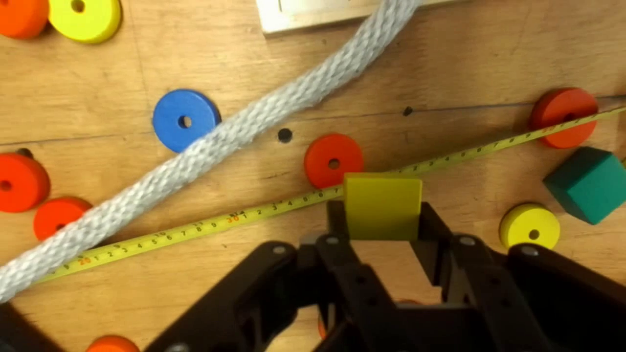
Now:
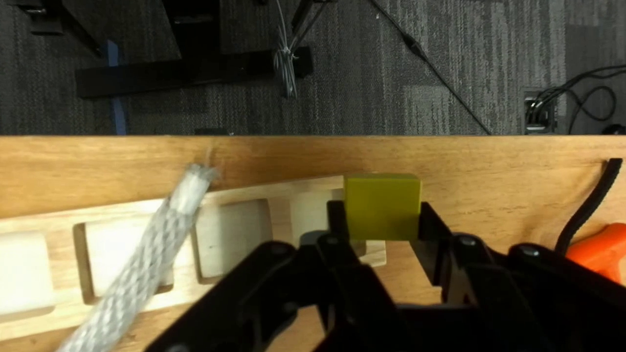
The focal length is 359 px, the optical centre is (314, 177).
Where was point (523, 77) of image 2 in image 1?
out of view
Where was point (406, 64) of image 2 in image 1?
out of view
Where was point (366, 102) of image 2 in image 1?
out of view
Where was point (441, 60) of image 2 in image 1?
out of view
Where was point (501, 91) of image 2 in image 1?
out of view
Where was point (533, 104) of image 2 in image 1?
out of view
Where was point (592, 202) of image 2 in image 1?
out of view
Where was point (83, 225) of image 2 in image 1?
out of view
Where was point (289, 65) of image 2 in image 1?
out of view
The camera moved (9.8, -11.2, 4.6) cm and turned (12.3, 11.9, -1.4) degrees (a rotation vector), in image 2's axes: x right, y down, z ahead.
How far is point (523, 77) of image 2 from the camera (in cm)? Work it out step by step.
Same point in image 1: out of view, so can't triangulate
Depth by eye: about 130.8 cm
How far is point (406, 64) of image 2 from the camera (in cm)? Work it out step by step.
Same point in image 1: out of view, so can't triangulate
Depth by eye: about 119.0 cm
